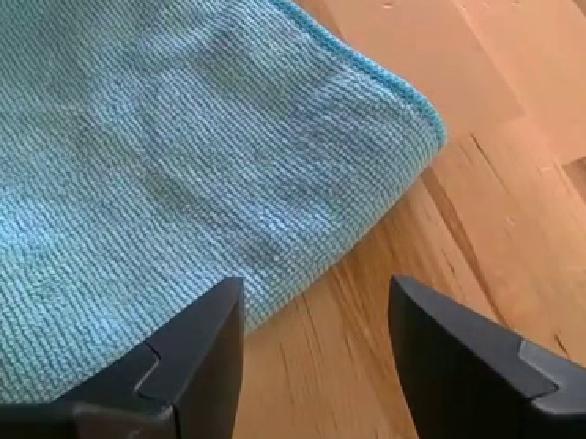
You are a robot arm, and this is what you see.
nearer the camera? the surface at column 492, row 8 or the surface at column 152, row 150 -> the surface at column 152, row 150
Depth-wise, which is further back, the surface at column 427, row 298 or the surface at column 537, row 250? -> the surface at column 537, row 250
Distance from camera: which is greater, the surface at column 2, row 309 or the surface at column 24, row 54? -> the surface at column 24, row 54
Is the surface at column 49, row 372 more distant from the camera than 0.07 m? -> yes
Give me the direct distance from the surface at column 152, row 150 to the surface at column 492, row 8. In metres, please. A rough figure will do. -> 0.14 m
Compute the norm of the vector from the surface at column 2, row 309 to the surface at column 24, row 54. In metres, please. A rough figure will do. -> 0.09 m
